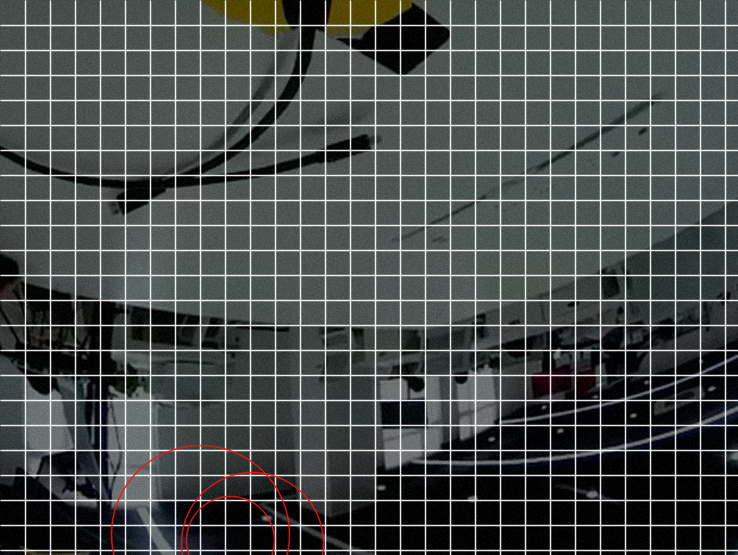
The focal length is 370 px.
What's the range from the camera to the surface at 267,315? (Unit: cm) 69.4 cm
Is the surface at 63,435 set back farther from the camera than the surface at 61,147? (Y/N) Y
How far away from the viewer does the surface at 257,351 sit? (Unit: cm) 480.7 cm
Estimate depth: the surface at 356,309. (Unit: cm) 71.4 cm
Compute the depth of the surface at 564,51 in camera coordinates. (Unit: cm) 15.1 cm
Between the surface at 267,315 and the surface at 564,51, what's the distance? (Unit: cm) 65.1 cm
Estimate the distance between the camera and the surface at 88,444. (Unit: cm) 48.7 cm
